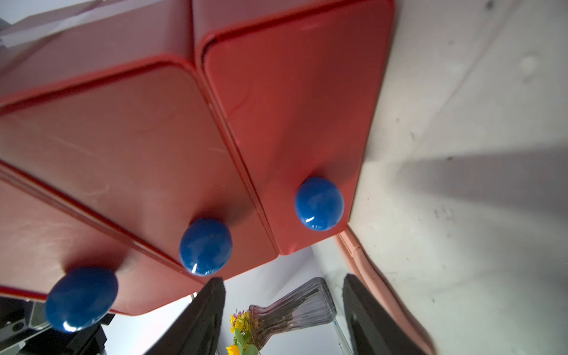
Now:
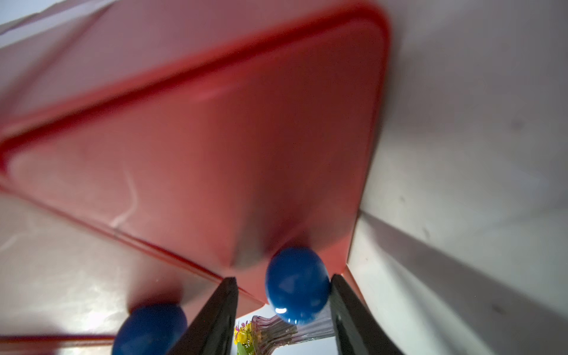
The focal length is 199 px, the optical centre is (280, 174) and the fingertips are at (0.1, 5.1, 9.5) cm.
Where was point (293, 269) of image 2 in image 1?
[317, 191]
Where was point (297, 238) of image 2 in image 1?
[320, 169]
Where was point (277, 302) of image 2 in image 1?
[305, 214]
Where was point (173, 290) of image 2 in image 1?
[226, 203]
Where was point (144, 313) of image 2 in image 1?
[204, 223]
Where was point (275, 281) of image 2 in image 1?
[303, 200]
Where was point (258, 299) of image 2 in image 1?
[275, 244]
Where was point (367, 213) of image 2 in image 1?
[371, 151]
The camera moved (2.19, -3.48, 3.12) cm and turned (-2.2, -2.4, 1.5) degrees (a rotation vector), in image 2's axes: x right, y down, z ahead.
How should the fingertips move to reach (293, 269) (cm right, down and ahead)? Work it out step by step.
In image 1: (317, 191)
Lens distortion: small
Without the rotation = (317, 191) rotated by (2.2, 2.4, -1.5) degrees = (326, 182)
Shift in y = 182 - 269 = -87 px
Pixels from centre = 182 - 174 = 8 px
Depth = (focal length * move down - pixels from centre * move ahead) / shift = (199 * (-3.48) - 8 * 3.12) / (-87) = (-692.52 - 24.96) / (-87) = -717.48 / (-87) = 8.2 cm
Right of the camera: about 0.5 cm
Down from the camera: about 3.7 cm
From the fingertips = (right, down, depth) - fingertips = (0.5, 3.7, 8.2) - (0.1, 5.1, 9.5) = (0.4, -1.4, -1.3) cm
If I closed now, would that point be between the fingertips? maybe
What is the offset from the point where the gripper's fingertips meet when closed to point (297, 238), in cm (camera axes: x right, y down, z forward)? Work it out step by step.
In image 1: (320, 169)
Lens distortion: small
Without the rotation = (320, 169) rotated by (2.2, 2.4, -1.5) degrees = (329, 160)
Shift in y = 160 - 238 = -78 px
Pixels from centre = 160 - 174 = -14 px
Depth = (focal length * move down - pixels from centre * move ahead) / shift = (199 * (-3.48) - (-14) * 3.12) / (-78) = (-692.52 - (-43.68)) / (-78) = -648.84 / (-78) = 8.3 cm
Right of the camera: about 0.7 cm
Down from the camera: about 2.5 cm
From the fingertips = (right, down, depth) - fingertips = (0.7, 2.5, 8.3) - (0.1, 5.1, 9.5) = (0.6, -2.6, -1.2) cm
If I closed now, would that point be between the fingertips? no
